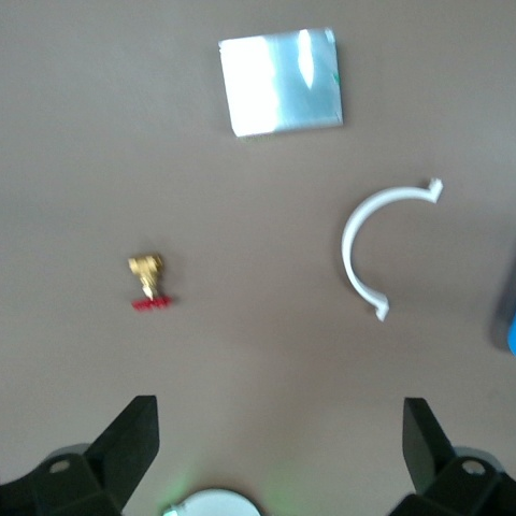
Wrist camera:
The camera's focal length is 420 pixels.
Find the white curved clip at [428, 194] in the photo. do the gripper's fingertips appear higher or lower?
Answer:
In the photo, the gripper's fingertips appear lower than the white curved clip at [428, 194].
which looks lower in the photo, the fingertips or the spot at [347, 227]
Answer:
In the photo, the fingertips appear lower than the spot at [347, 227].
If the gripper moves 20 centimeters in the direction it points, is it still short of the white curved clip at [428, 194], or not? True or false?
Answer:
True.
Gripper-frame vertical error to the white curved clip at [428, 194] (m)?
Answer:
The gripper's vertical error to the white curved clip at [428, 194], expressed in its own frame, is 0.12 meters up.
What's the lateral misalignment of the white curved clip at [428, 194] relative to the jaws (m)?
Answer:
0.16 meters to the right to line up with the white curved clip at [428, 194].
